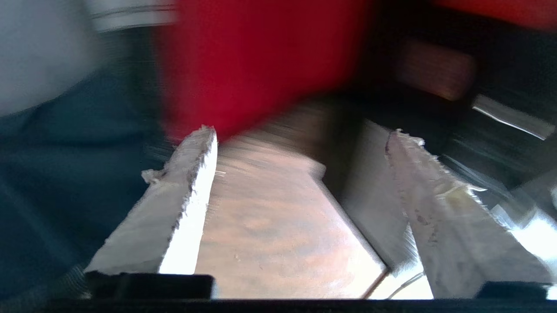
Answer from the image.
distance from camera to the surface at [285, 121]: 31 centimeters
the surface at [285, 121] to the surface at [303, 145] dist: 4 centimeters
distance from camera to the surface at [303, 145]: 34 centimeters
